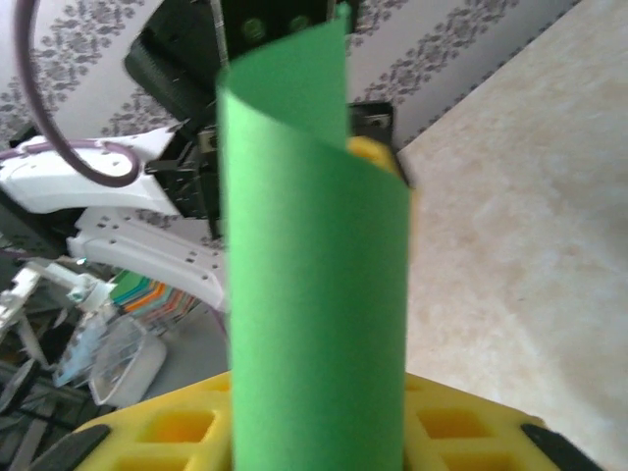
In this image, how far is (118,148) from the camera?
0.326 metres

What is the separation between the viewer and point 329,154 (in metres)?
0.052

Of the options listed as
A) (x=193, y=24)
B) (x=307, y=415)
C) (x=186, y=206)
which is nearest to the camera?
(x=307, y=415)

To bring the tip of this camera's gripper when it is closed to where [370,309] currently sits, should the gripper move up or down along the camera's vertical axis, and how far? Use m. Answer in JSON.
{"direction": "up", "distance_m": 0.025}

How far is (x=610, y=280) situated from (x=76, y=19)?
71.9cm

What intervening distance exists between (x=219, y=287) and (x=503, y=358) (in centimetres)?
30.8

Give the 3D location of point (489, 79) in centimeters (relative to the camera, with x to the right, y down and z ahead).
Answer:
(29.3, -26.7, 64.1)

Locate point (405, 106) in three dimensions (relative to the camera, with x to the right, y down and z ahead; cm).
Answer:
(17.1, -24.9, 71.9)

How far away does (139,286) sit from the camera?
2.730ft

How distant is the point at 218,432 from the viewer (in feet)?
0.207

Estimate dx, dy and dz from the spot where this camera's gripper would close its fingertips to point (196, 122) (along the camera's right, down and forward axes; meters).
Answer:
(-0.081, -0.115, 0.169)

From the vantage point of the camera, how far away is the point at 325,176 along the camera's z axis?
5.2cm

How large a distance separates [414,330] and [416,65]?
0.481 m

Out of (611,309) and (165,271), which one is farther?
(165,271)

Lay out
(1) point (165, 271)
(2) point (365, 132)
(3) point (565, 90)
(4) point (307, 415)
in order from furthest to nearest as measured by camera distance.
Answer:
(3) point (565, 90) > (1) point (165, 271) > (2) point (365, 132) > (4) point (307, 415)

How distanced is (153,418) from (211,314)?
775mm

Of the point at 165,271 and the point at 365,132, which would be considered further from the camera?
the point at 165,271

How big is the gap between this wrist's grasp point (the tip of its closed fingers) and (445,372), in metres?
0.346

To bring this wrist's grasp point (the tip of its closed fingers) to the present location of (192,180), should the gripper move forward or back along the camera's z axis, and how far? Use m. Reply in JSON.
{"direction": "forward", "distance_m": 0.195}

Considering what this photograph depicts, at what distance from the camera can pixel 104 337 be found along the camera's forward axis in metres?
0.790

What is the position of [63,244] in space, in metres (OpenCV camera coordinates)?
(-0.270, 0.005, 0.412)

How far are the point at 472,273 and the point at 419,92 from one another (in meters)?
0.409

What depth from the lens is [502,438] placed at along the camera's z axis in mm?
61

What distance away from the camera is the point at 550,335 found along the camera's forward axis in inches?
13.71

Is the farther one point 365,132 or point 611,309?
point 611,309

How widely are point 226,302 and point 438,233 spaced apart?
0.288 m

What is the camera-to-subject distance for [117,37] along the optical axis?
0.555m
